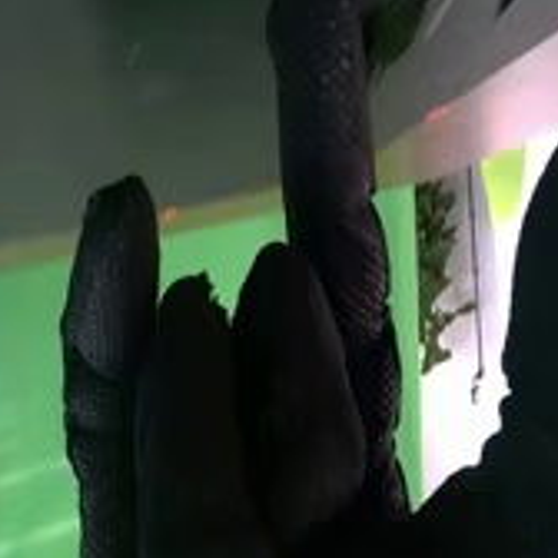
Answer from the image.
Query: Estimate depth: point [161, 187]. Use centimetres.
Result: about 25.9 centimetres
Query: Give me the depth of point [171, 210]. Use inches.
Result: about 12.1 inches
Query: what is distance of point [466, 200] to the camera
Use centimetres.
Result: about 277.2 centimetres
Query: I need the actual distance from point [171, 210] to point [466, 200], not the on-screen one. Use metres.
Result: about 2.865 metres
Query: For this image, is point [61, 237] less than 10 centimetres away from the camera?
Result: no
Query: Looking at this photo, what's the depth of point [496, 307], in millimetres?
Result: about 2765 millimetres
